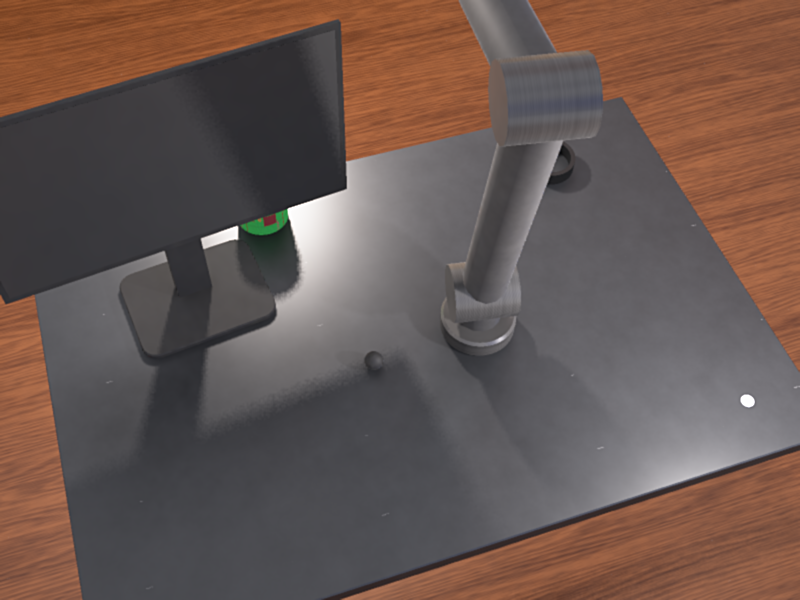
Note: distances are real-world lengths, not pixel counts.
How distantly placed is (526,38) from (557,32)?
2.363 meters

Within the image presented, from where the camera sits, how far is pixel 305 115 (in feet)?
4.517

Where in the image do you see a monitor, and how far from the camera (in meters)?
[173, 181], 1.364 meters

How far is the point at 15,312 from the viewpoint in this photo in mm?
2627

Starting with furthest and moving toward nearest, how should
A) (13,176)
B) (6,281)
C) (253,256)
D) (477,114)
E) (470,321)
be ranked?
(477,114)
(253,256)
(470,321)
(6,281)
(13,176)

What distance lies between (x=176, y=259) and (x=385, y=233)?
1.191 ft

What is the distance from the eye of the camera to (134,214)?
1381mm

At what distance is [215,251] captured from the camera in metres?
1.641

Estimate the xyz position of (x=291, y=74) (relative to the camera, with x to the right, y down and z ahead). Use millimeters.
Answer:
(-143, -297, 1306)

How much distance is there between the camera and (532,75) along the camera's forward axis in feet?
3.245

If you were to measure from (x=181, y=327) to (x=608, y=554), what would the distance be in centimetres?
122.5

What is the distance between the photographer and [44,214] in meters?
1.308

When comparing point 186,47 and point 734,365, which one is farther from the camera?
point 186,47

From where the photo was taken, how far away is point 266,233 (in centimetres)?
166.6

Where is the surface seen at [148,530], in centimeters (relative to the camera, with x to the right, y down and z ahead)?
(-34.9, 32.0, 137.8)

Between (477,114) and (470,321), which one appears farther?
(477,114)

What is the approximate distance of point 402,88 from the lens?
10.272ft

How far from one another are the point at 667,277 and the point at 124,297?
0.885 meters
